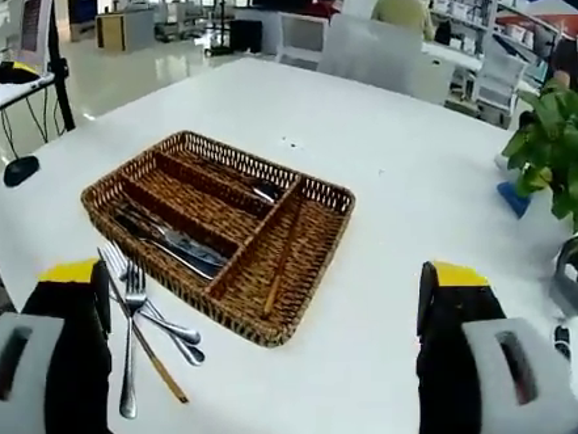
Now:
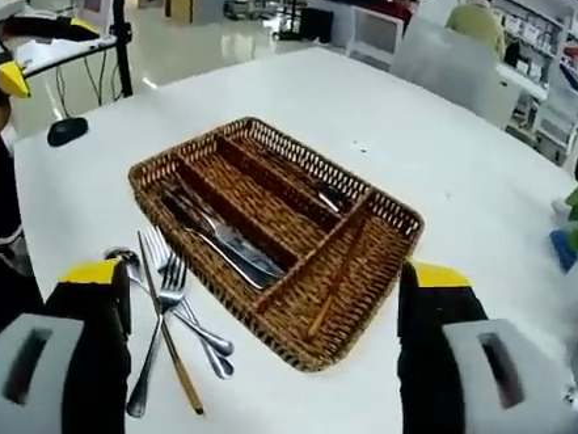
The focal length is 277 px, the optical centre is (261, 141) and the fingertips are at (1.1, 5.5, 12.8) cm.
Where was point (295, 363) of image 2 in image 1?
[257, 339]
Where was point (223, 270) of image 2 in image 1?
[177, 269]
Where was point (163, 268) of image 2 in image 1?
[124, 276]
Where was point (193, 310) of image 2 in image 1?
[157, 308]
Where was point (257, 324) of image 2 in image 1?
[214, 309]
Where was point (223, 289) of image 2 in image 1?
[179, 284]
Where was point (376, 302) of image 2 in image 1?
[319, 272]
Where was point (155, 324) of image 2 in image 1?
[126, 327]
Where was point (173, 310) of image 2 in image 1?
[140, 311]
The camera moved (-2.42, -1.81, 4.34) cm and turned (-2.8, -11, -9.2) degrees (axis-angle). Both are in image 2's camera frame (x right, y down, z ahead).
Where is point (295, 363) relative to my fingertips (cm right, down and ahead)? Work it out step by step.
Same point in image 1: (257, 339)
Lens distortion: too large to triangulate
Depth ≈ 20.5 cm
Right of the camera ≈ 3.3 cm
Down from the camera ≈ 21.9 cm
From the fingertips = (right, down, depth) - fingertips = (3.3, 21.9, 20.5) - (1.1, 5.5, 12.8) = (2.2, 16.4, 7.7) cm
Between the fingers? no
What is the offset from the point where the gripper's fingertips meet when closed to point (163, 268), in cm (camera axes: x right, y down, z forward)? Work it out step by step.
Same point in image 1: (124, 276)
Lens distortion: too large to triangulate
Depth ≈ 29.4 cm
Right of the camera ≈ -11.9 cm
Down from the camera ≈ 15.3 cm
From the fingertips = (right, down, depth) - fingertips = (-11.9, 15.3, 29.4) - (1.1, 5.5, 12.8) = (-13.0, 9.8, 16.6) cm
Between the fingers? no
